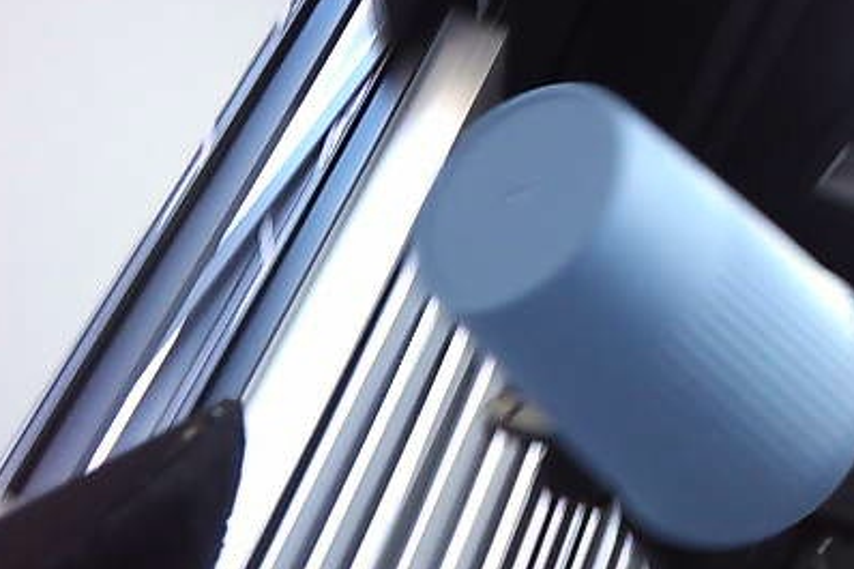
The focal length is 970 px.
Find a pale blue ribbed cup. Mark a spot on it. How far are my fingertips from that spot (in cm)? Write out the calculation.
Where the fingertips would meet: pixel (573, 425), depth: about 13.3 cm
Pale blue ribbed cup: pixel (702, 366), depth: about 19.5 cm
Ahead = object depth - fingertip depth = 19.5 - 13.3 = 6.2 cm
Right of the fingertips: about 2.6 cm
Down from the fingertips: about 0.1 cm
Total distance = sqrt(ahead^2 + right^2 + down^2) = sqrt(6.2^2 + 2.6^2 + 0.1^2) = 6.7 cm
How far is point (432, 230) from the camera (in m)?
0.22
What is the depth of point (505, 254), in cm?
19.7
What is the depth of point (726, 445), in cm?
20.2
